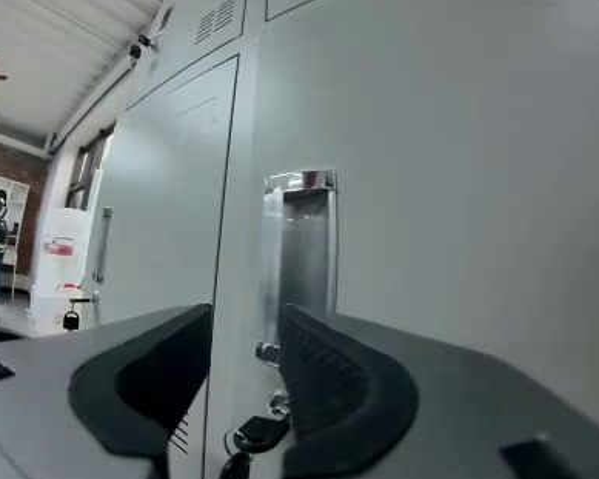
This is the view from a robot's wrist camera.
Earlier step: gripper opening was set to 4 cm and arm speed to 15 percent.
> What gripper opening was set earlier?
4 cm
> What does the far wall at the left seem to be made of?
Brick
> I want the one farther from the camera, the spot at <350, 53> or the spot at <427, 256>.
It's the spot at <350, 53>.
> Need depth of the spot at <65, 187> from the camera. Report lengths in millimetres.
It's 2365 millimeters away.
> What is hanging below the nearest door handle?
A set of keys hangs from the lock below the nearest handle.
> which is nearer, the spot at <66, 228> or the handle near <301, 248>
The handle near <301, 248> sits closer.
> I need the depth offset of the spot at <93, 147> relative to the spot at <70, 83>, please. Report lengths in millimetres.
by 940 millimeters
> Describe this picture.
A gripper with dark-tipped jaws faces pale grey locker doors with shiny handles and keys in the locks, with a brick wall and shelf in the background at left.
